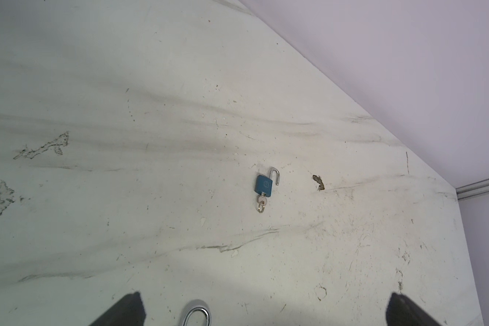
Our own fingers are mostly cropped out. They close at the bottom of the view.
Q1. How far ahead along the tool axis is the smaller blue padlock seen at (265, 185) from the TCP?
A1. 26 cm

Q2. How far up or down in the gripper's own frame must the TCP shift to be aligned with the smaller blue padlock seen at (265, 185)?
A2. down: 10 cm

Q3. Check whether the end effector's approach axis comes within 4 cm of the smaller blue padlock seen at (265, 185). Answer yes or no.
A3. no

